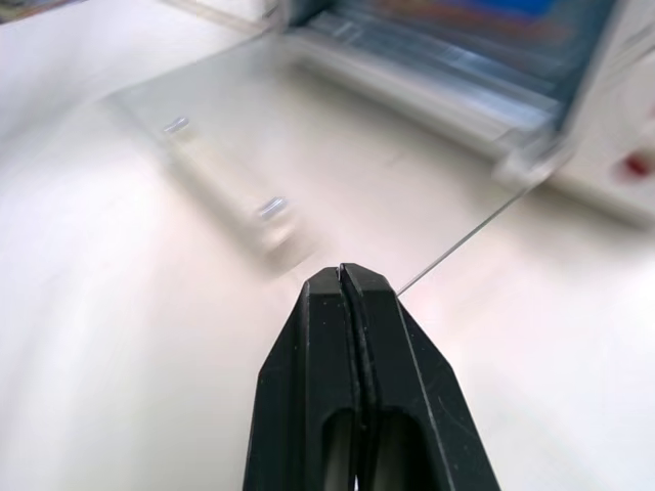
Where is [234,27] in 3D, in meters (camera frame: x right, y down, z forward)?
(-0.089, -0.222, 0.411)

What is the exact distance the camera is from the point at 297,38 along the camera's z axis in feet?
0.947

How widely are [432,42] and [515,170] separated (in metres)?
0.125

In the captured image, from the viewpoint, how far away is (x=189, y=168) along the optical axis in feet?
0.805

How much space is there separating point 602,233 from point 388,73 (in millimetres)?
148

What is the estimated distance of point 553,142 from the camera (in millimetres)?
187

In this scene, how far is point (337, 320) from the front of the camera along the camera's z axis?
70 millimetres

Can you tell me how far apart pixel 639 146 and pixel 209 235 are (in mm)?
196

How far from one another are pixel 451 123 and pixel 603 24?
0.077 m

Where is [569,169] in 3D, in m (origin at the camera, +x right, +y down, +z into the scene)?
(0.118, -0.036, 0.191)

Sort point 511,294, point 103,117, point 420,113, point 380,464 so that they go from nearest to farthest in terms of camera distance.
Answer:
point 380,464 < point 511,294 < point 420,113 < point 103,117

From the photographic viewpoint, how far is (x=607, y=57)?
0.514ft

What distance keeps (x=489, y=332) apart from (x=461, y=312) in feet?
0.044

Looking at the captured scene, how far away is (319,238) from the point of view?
0.201m

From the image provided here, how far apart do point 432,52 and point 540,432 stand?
0.225m

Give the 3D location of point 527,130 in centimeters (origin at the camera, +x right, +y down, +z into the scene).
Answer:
(9.9, -5.5, 19.4)

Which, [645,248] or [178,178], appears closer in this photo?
[645,248]

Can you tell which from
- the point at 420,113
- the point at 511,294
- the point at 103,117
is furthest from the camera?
the point at 103,117

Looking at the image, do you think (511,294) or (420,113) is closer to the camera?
(511,294)

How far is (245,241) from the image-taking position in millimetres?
206

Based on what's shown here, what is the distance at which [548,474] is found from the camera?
0.398ft

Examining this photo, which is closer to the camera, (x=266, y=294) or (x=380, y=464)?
(x=380, y=464)

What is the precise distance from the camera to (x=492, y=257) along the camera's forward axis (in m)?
0.181
